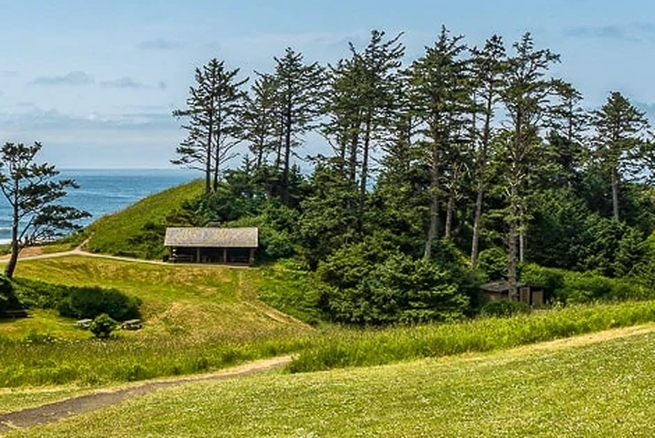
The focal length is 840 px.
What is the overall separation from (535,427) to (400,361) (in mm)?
15078

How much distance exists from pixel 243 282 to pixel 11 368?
37.1 m

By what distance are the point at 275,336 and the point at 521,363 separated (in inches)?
944

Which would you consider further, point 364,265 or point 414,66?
point 414,66

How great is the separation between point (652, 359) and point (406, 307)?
4012 cm

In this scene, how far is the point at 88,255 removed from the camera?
74.3 m

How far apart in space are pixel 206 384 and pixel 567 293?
52.4 m

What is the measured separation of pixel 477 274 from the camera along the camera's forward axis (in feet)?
236

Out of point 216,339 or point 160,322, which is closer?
point 216,339

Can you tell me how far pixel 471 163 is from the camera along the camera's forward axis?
81030 millimetres

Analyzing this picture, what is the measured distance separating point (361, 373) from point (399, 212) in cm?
4936

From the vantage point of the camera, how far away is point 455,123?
76.9 metres

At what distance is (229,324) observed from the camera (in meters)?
57.7

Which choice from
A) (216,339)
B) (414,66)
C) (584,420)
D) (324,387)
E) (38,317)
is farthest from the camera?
(414,66)

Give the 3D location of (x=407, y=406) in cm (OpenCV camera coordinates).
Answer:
(195, 481, 2239)

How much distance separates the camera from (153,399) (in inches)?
1046

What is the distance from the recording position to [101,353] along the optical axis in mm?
37179

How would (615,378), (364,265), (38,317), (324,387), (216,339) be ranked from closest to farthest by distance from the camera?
(615,378)
(324,387)
(216,339)
(38,317)
(364,265)

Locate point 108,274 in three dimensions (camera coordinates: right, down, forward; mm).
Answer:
(-18721, 4793, 69795)

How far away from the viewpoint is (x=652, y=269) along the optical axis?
8230 cm

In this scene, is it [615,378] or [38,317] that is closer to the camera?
[615,378]

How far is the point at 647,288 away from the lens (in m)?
78.1

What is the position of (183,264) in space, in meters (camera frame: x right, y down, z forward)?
(-12.70, 4.04, 72.83)
